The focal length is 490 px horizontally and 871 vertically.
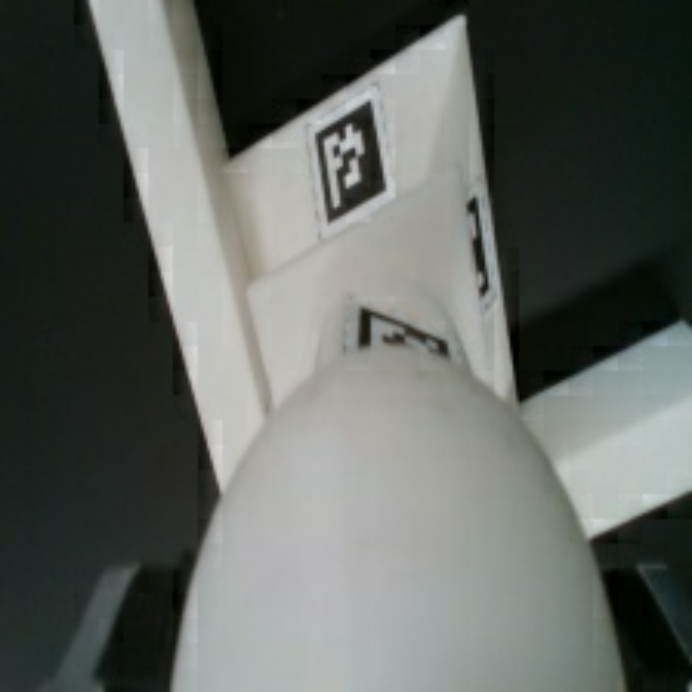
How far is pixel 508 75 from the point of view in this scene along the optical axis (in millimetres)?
171

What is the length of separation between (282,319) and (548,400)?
115 millimetres

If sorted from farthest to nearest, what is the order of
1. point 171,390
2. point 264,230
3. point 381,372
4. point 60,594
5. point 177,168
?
point 60,594
point 171,390
point 264,230
point 177,168
point 381,372

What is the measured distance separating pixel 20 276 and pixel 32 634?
9.7 cm

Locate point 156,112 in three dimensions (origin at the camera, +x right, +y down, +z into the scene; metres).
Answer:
(-0.058, -0.038, 0.146)

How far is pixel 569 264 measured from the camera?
18.4 centimetres

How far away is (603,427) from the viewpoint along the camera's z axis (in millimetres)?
168

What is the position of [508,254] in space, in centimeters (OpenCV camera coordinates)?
(5.9, -1.8, 18.4)

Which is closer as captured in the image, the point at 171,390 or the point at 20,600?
the point at 171,390

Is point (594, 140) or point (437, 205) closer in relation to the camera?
point (437, 205)

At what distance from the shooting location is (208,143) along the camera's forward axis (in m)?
0.16

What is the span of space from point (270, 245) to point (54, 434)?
0.11m

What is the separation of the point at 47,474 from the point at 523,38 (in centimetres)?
21.1

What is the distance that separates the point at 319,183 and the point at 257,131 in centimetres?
3.0

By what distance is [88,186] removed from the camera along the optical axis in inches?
7.19

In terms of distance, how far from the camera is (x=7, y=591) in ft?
0.72

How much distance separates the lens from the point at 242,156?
173mm

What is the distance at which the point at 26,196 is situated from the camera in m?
0.18

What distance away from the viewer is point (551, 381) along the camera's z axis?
19.3 cm

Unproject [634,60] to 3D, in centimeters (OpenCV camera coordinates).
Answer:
(9.8, -5.5, 17.0)

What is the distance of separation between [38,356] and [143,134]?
0.09 metres

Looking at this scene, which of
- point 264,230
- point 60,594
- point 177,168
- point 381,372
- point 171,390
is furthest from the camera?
point 60,594

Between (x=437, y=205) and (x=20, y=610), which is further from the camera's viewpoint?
(x=20, y=610)
